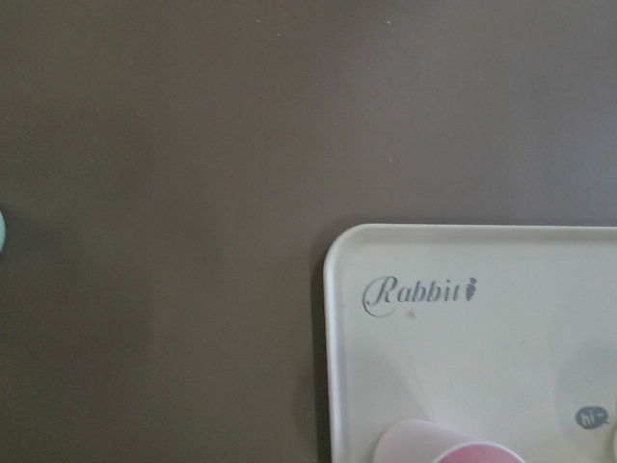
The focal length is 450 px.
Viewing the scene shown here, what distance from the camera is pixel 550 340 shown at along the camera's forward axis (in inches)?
13.20

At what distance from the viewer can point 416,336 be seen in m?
0.316

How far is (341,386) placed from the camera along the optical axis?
0.302 m

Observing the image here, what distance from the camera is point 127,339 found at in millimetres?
282

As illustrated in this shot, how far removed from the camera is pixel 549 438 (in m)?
0.325

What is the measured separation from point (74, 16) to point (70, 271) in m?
0.171

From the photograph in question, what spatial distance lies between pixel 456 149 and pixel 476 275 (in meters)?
0.097

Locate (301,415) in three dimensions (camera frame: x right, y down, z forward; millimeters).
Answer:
(-5, 119, 296)

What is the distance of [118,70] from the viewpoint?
30.2 centimetres

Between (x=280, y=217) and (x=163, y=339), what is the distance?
110mm

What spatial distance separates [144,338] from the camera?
284 millimetres

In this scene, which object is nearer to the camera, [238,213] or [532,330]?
[238,213]

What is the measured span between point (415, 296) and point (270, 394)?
12.0cm

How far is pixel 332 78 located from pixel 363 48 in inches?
1.42

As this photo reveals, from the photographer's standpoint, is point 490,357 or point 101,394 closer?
point 101,394

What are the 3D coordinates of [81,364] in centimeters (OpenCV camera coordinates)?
(-14.0, 8.0, 27.5)

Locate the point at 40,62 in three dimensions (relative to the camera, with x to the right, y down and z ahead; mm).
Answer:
(-176, -113, 293)

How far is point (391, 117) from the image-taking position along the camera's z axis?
336 millimetres

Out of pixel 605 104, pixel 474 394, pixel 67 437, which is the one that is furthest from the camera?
pixel 605 104

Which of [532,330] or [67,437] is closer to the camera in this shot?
[67,437]

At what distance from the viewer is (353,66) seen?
1.100ft

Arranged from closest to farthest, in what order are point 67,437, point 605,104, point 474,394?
point 67,437 < point 474,394 < point 605,104

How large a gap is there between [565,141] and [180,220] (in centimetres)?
30.7
